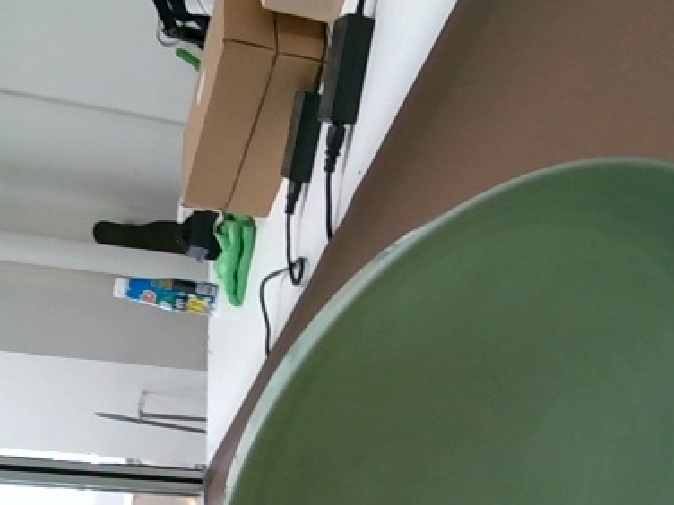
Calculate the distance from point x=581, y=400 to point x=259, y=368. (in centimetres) approximately 78.3 centimetres
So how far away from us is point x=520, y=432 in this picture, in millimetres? approximately 189 millimetres
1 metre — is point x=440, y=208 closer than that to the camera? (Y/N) Y
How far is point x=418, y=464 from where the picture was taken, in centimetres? approximately 17.8 centimetres
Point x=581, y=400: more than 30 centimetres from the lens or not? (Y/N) N
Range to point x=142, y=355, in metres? approximately 2.634 metres
